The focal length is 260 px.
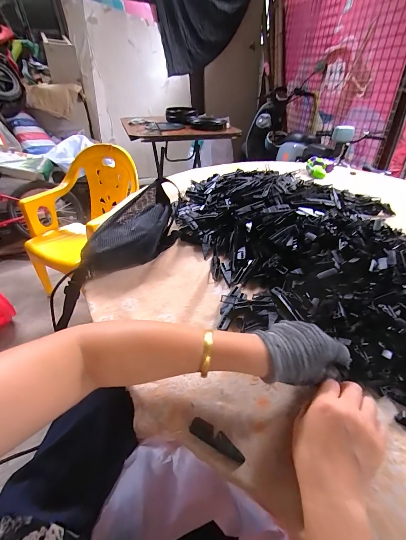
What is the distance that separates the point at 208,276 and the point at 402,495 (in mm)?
375

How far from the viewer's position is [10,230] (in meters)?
1.623

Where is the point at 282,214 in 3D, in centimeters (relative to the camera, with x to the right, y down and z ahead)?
(15.9, -11.2, 51.6)

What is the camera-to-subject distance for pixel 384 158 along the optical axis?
2.047m

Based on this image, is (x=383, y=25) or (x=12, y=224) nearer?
(x=12, y=224)

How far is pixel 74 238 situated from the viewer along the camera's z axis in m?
1.364

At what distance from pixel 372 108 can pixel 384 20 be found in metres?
0.546

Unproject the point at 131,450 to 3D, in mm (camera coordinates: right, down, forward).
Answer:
(-123, 312, 445)

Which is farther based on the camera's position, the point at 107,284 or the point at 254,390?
the point at 107,284

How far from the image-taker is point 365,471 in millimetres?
227

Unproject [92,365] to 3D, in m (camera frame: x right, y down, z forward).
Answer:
(-0.114, 0.098, 0.265)

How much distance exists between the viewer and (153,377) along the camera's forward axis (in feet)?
0.948

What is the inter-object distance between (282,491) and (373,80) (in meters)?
2.654

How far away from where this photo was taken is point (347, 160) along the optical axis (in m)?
2.207

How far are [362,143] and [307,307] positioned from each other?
2293mm

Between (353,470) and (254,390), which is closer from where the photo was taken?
(353,470)

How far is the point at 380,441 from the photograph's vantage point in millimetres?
245

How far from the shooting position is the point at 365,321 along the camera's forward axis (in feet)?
1.182

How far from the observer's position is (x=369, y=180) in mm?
944

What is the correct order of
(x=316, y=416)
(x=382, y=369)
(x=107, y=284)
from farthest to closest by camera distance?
(x=107, y=284), (x=382, y=369), (x=316, y=416)

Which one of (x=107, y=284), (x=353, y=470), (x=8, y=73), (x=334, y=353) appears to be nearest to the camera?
(x=353, y=470)

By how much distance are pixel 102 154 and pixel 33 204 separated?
411 mm

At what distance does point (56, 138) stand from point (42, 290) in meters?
1.199
